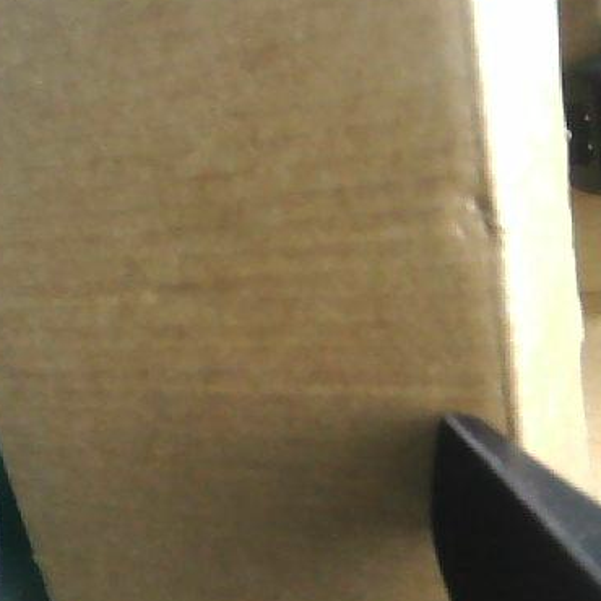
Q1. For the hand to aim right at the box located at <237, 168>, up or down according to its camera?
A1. up

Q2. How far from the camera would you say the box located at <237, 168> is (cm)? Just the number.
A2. 11.9

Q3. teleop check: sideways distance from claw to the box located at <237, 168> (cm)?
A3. right: 0.4

